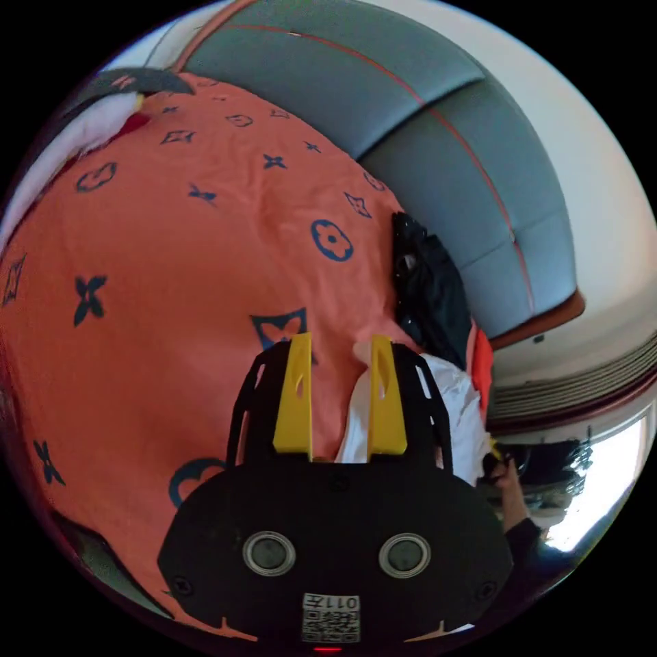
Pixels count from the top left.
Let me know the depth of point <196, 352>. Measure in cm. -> 13.5 cm, roughly.
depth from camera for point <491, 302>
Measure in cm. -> Roughly 67.0 cm.
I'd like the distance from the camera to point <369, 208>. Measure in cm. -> I'd estimate 38.3 cm.
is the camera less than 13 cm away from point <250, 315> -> No.
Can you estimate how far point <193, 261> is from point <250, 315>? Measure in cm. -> The distance is about 7.9 cm.
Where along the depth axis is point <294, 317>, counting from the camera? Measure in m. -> That's 0.203 m.
